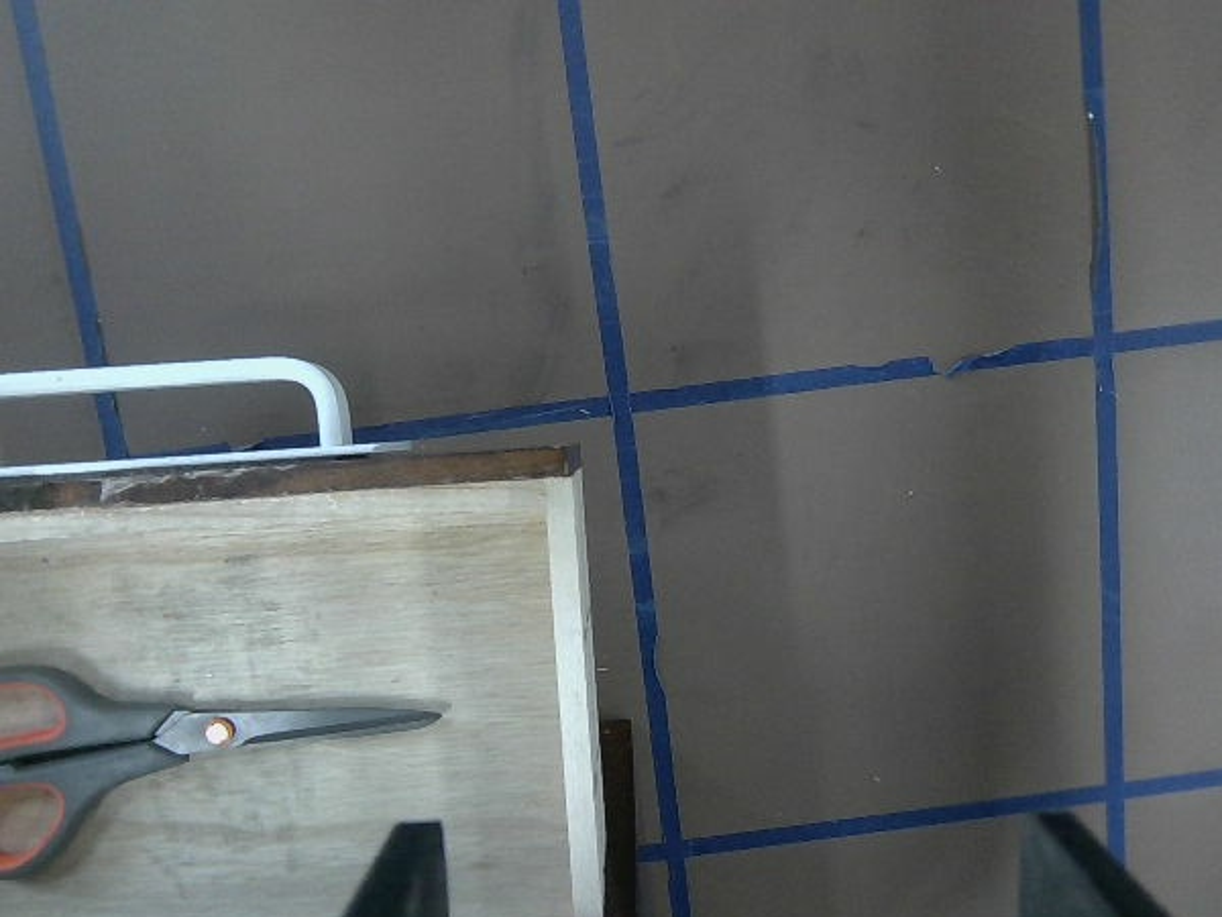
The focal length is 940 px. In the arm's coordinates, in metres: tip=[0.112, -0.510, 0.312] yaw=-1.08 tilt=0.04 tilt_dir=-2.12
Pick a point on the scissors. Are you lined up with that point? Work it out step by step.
Scissors: at (74, 742)
Where the gripper would land: (669, 527)
Offset right in the image ≈ -0.222 m
Offset up in the image ≈ -0.052 m
Image right, in the arm's axes = (cos(yaw), sin(yaw)) = (cos(-1.08), sin(-1.08)) = (0.471, -0.882)
Image up, in the arm's axes = (-sin(yaw), cos(yaw)) = (0.882, 0.471)
Move = offset right · image right + offset up · image up = -0.222 · (0.471, -0.882) + (-0.052) · (0.882, 0.471) = (-0.150, 0.171) m
New position = tip + move = (0.112, -0.510) + (-0.150, 0.171) = (-0.038, -0.339) m
Distance to move = √((-0.150)² + 0.171²) = 0.227 m
Lined up (within 0.02 m)? 0.227 ≥ 0.02, so no
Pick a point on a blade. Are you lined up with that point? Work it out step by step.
Blade: at (192, 732)
Where the gripper would land: (669, 527)
Offset right in the image ≈ -0.180 m
Offset up in the image ≈ -0.050 m
Image right, in the arm's axes = (cos(yaw), sin(yaw)) = (cos(-1.08), sin(-1.08)) = (0.471, -0.882)
Image up, in the arm's axes = (-sin(yaw), cos(yaw)) = (0.882, 0.471)
Move = offset right · image right + offset up · image up = -0.180 · (0.471, -0.882) + (-0.050) · (0.882, 0.471) = (-0.129, 0.135) m
New position = tip + move = (0.112, -0.510) + (-0.129, 0.135) = (-0.017, -0.375) m
Distance to move = √((-0.129)² + 0.135²) = 0.187 m
Lined up (within 0.02 m)? 0.187 ≥ 0.02, so no
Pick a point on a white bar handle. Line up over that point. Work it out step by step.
White bar handle: at (322, 386)
Where the gripper would land: (669, 527)
Offset right in the image ≈ -0.117 m
Offset up in the image ≈ 0.075 m
Image right, in the arm's axes = (cos(yaw), sin(yaw)) = (cos(-1.08), sin(-1.08)) = (0.471, -0.882)
Image up, in the arm's axes = (-sin(yaw), cos(yaw)) = (0.882, 0.471)
Move = offset right · image right + offset up · image up = -0.117 · (0.471, -0.882) + 0.075 · (0.882, 0.471) = (0.011, 0.139) m
New position = tip + move = (0.112, -0.510) + (0.011, 0.139) = (0.123, -0.371) m
Distance to move = √(0.011² + 0.139²) = 0.139 m
Lined up before moving (within 0.02 m)? 0.139 ≥ 0.02, so no
